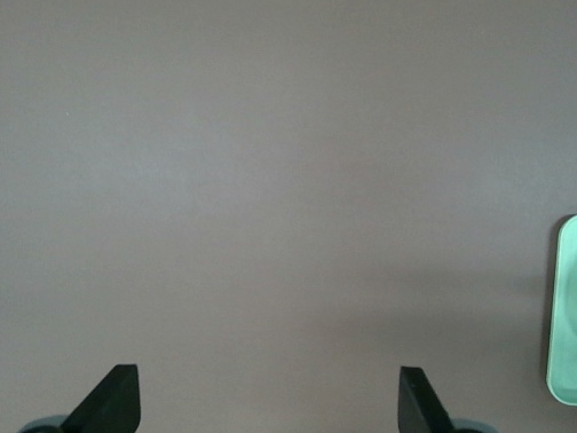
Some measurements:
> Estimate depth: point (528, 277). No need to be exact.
Approximately 24 inches.
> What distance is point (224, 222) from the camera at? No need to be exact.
Approximately 25 inches.
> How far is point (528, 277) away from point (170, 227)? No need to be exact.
Approximately 20 inches.
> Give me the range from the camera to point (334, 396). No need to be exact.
Approximately 24 inches.
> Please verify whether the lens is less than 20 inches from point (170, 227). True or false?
False.
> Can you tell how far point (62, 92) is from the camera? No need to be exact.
Approximately 25 inches.
